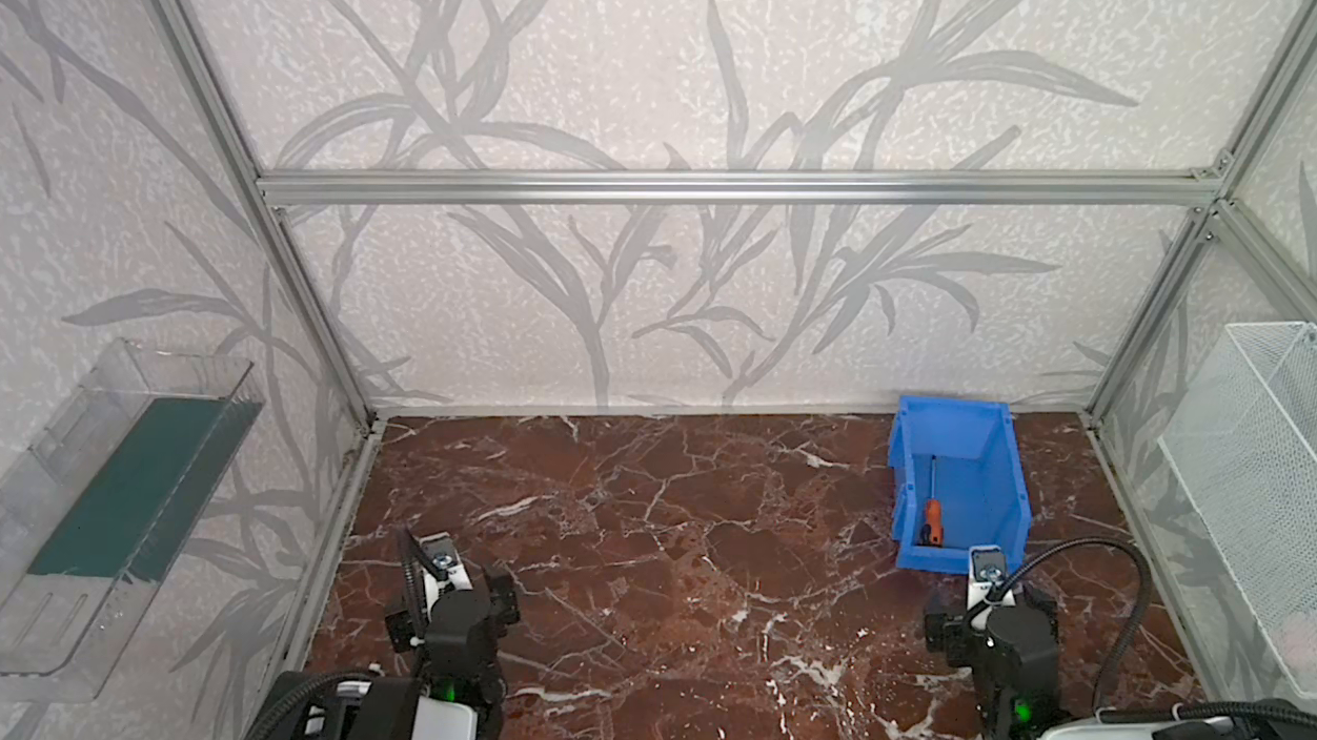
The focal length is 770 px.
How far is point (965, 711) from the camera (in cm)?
92.5
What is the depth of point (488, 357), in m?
1.20
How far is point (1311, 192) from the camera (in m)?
0.86
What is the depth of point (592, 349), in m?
1.19
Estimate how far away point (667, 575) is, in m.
1.05
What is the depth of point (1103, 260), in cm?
107.9
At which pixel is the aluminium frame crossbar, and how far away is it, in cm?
(1192, 188), 96.0 cm
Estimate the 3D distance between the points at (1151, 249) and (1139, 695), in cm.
59.8
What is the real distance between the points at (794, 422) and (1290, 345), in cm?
62.7
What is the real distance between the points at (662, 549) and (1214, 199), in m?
0.83
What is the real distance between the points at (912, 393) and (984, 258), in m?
0.26
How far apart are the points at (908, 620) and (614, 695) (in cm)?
38.7
